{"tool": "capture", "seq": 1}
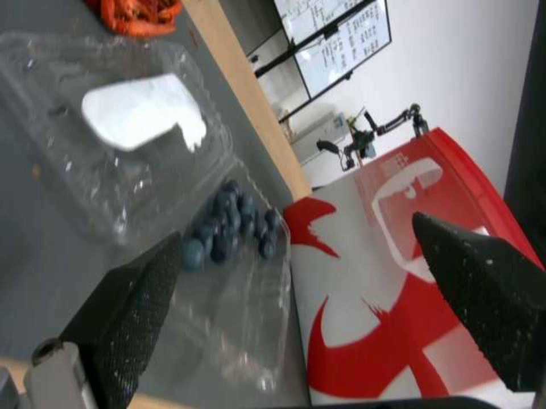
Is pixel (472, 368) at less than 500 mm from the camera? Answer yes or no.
yes

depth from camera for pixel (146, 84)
roughly 217 mm

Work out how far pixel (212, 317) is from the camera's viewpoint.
roughly 225 mm

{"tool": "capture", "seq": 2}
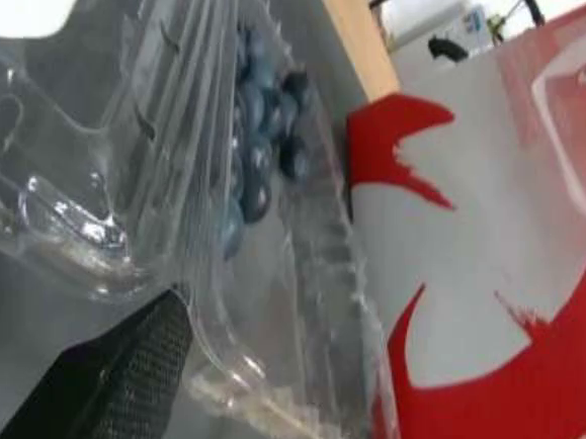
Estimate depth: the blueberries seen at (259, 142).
roughly 240 mm

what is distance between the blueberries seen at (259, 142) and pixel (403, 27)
roughly 2922 mm

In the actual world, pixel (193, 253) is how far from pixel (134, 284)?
roughly 30 mm

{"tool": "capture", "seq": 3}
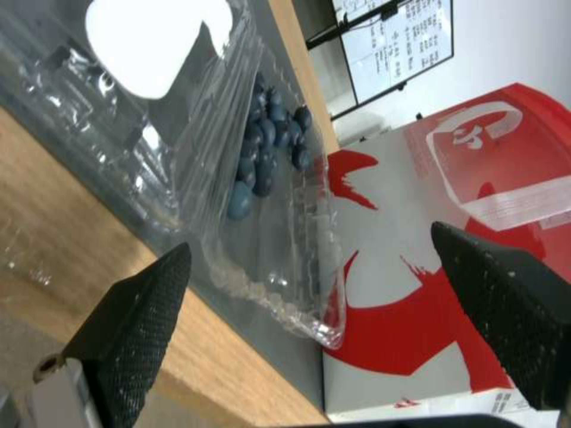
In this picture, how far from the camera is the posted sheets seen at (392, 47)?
roughly 2422 mm

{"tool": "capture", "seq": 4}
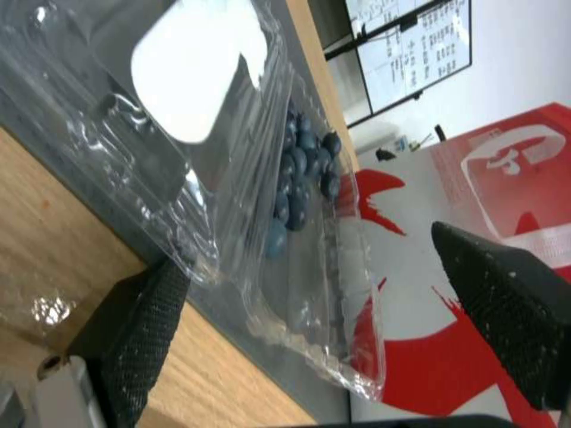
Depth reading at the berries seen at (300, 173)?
roughly 223 mm

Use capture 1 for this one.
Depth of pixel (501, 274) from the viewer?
roughly 74 mm

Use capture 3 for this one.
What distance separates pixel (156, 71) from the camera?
roughly 120 mm

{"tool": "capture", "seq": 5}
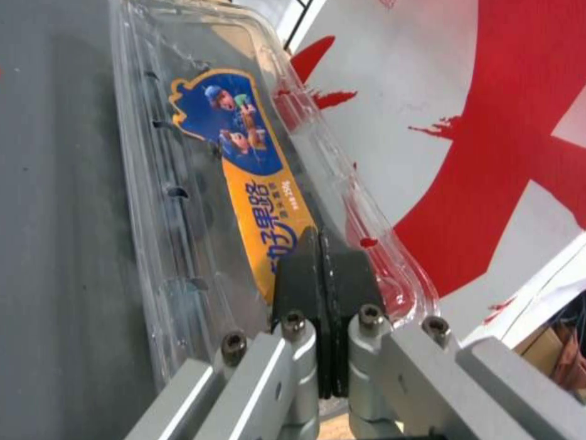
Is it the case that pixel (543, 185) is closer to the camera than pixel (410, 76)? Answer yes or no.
yes

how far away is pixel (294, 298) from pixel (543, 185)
roughly 154 mm

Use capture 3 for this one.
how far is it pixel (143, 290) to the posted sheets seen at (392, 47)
roughly 2745 mm

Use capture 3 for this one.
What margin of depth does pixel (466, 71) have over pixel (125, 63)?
roughly 2508 mm

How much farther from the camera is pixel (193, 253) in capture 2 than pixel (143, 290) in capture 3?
111 mm

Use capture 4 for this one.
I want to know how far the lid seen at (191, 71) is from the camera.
roughly 118 mm

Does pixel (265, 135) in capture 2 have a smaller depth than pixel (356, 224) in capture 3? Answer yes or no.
yes

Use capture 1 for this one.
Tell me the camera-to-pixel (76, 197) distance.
roughly 147 mm

